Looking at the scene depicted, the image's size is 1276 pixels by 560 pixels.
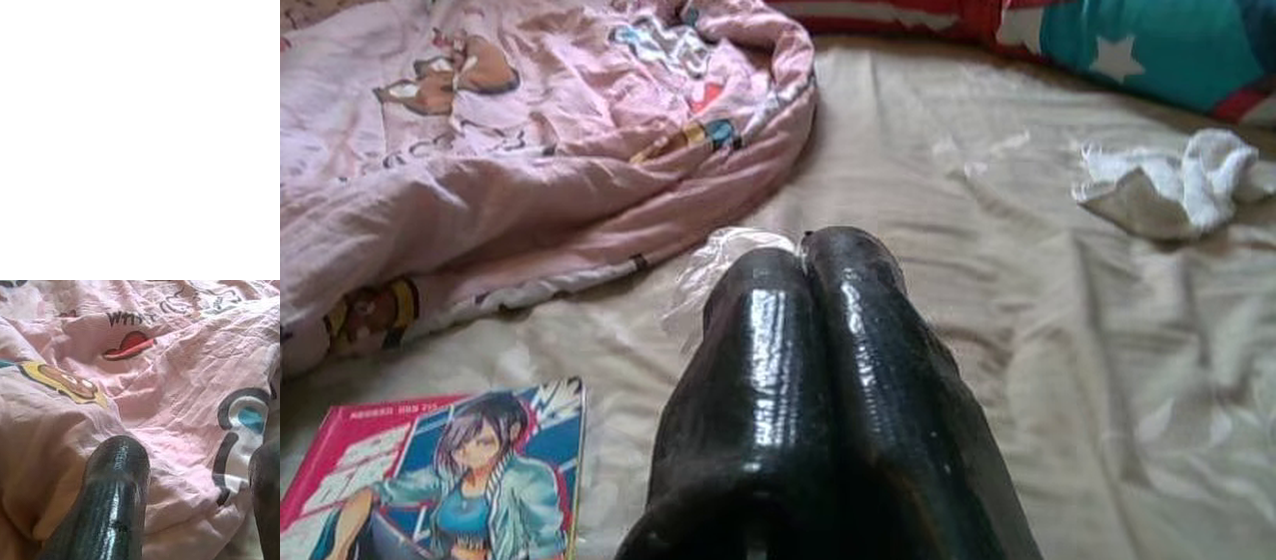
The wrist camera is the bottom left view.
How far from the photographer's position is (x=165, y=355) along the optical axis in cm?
41.1

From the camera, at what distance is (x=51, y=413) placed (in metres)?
0.233

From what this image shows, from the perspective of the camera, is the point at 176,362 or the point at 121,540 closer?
the point at 121,540

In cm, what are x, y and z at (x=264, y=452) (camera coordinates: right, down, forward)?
(3.1, 0.8, 9.4)

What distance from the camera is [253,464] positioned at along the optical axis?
0.101 m

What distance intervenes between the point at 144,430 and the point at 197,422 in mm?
50

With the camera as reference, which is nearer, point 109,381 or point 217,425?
point 217,425

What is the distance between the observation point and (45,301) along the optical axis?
63.4 cm

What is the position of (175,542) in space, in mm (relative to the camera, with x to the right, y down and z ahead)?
(22, 77, 238)

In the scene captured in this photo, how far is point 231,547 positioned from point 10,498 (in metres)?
0.167

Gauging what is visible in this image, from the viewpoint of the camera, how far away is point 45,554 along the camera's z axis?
6.6 cm

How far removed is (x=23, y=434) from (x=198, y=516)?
120 mm

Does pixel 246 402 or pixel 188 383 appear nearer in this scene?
pixel 246 402

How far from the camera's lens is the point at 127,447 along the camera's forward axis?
9.7cm

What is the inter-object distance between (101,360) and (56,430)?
0.763ft

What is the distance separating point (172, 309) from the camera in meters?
0.609

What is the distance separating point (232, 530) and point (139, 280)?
555 mm

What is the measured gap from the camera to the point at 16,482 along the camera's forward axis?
0.242 m

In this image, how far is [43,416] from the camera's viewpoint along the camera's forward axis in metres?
0.231

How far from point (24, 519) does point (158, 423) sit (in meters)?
0.159

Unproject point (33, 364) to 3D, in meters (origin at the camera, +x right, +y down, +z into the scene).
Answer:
(-0.079, -0.041, 0.297)

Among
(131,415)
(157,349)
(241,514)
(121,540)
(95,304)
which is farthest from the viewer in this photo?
(95,304)

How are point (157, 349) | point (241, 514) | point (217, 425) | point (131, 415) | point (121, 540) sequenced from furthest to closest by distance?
point (157, 349) → point (131, 415) → point (217, 425) → point (241, 514) → point (121, 540)
